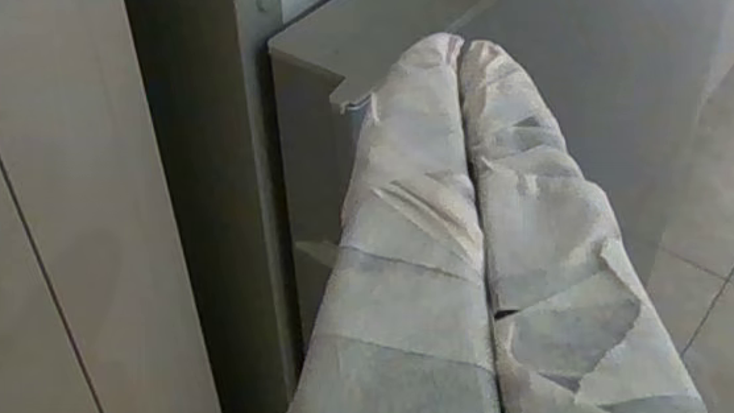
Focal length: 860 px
Relative to the camera, the point at <183, 339> sits at a depth of 0.487m.
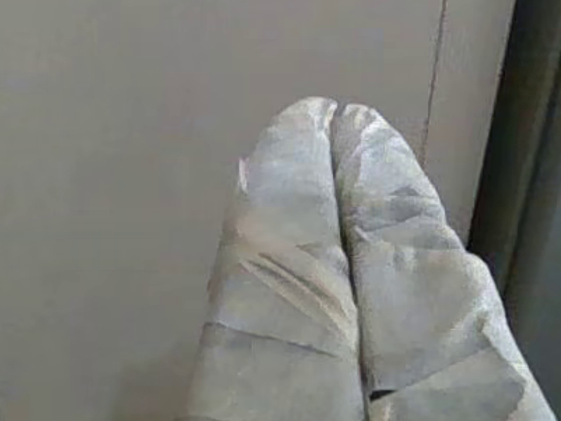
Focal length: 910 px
Relative to the camera, the point at <209, 23> sits at a depth of 0.735m.
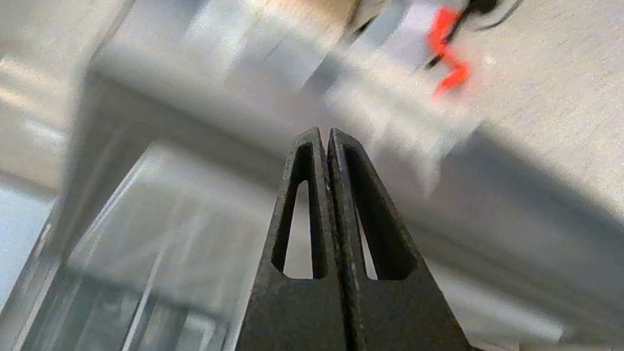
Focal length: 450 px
Relative to the camera, the point at <457, 38> sits at a depth of 0.515m.
